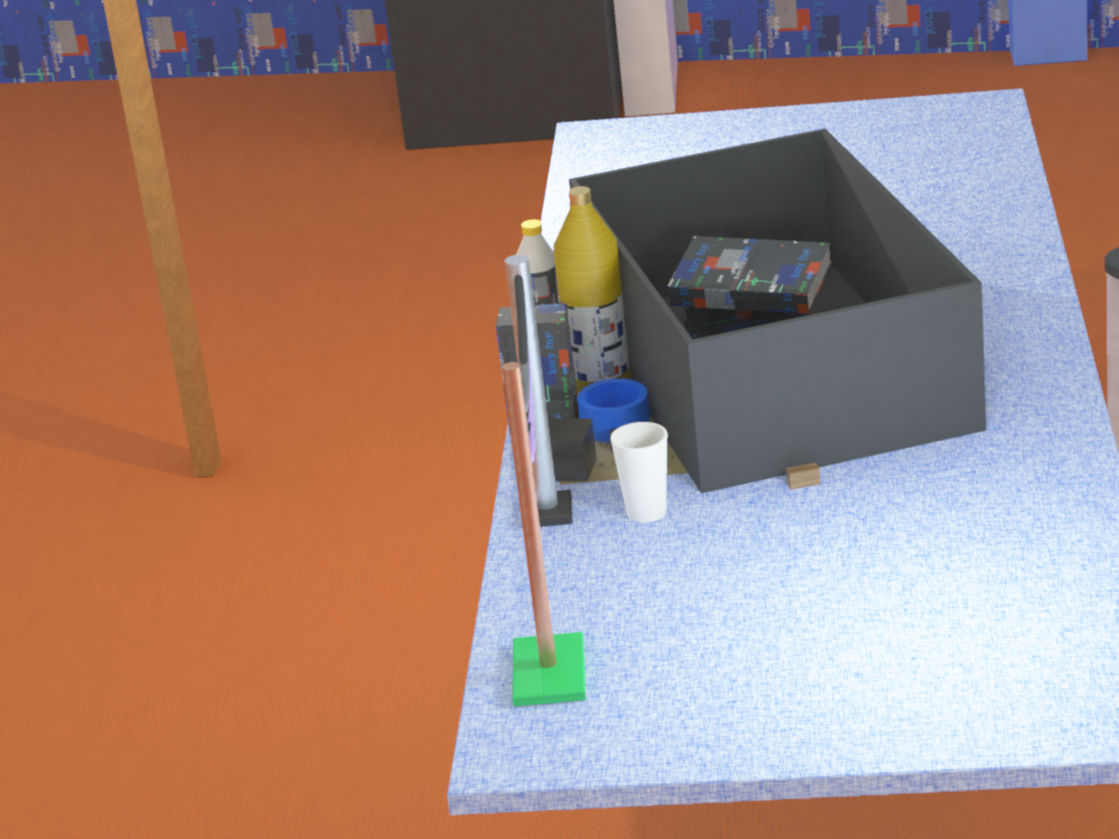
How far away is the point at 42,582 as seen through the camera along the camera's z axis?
4758 millimetres

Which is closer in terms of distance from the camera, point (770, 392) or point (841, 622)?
point (841, 622)

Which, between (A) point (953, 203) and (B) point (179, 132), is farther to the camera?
(B) point (179, 132)

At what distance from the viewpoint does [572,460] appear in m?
3.48

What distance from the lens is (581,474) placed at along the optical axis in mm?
3492

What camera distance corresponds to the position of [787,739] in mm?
2929

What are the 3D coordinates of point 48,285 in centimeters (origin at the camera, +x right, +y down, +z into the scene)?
(-115.6, -30.3, 593.6)

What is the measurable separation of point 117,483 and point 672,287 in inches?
67.95

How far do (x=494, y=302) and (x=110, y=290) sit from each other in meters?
0.91

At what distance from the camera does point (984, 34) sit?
6608 millimetres

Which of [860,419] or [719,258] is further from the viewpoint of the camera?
[719,258]

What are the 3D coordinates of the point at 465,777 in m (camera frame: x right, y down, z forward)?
(-0.105, 0.400, 2.930)

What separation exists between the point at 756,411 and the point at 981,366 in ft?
1.02

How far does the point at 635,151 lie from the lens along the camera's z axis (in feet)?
14.77

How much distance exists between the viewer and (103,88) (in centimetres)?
706.7

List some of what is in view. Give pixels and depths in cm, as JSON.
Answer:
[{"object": "book", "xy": [750, 274], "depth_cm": 370.2}, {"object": "bottle", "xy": [591, 293], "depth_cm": 359.9}]

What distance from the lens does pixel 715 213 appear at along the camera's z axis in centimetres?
393.1

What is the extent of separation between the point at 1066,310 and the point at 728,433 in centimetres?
66.8
